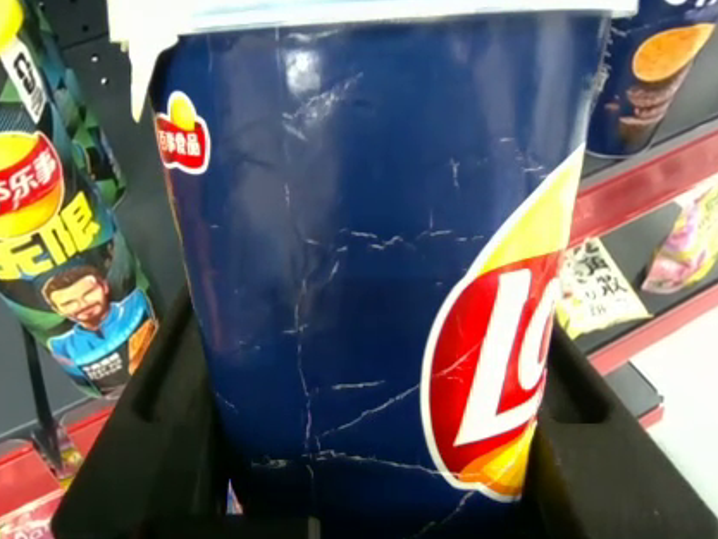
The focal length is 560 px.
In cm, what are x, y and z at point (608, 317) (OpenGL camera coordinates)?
(35.0, -6.9, -82.3)

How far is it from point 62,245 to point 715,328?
1456 mm

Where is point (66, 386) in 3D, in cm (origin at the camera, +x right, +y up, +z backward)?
(-17.3, -6.9, -31.3)

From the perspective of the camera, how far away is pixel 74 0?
0.43 meters

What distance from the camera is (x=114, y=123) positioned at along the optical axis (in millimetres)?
465

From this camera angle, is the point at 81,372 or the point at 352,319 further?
the point at 81,372

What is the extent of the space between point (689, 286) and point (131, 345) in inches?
33.24

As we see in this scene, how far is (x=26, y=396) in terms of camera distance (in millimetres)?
313

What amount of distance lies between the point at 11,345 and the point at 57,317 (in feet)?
0.41

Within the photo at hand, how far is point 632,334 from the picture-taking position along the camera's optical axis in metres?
0.83

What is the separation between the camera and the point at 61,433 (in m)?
0.31

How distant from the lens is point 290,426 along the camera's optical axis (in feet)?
0.21

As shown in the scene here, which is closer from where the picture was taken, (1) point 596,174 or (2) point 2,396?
(2) point 2,396

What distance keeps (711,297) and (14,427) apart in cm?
93.4

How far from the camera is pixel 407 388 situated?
6.1 centimetres

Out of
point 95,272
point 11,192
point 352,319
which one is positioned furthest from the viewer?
point 95,272

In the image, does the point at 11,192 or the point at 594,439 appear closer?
the point at 594,439

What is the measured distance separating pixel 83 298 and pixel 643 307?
799mm

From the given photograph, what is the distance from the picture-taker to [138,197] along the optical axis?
41.2cm

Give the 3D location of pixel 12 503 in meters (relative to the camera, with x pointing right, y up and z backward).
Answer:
(-0.203, -0.137, -0.305)

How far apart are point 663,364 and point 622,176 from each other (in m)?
1.04

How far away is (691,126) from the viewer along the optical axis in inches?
17.32

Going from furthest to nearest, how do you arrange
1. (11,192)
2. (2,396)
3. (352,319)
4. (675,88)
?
(675,88) → (2,396) → (11,192) → (352,319)
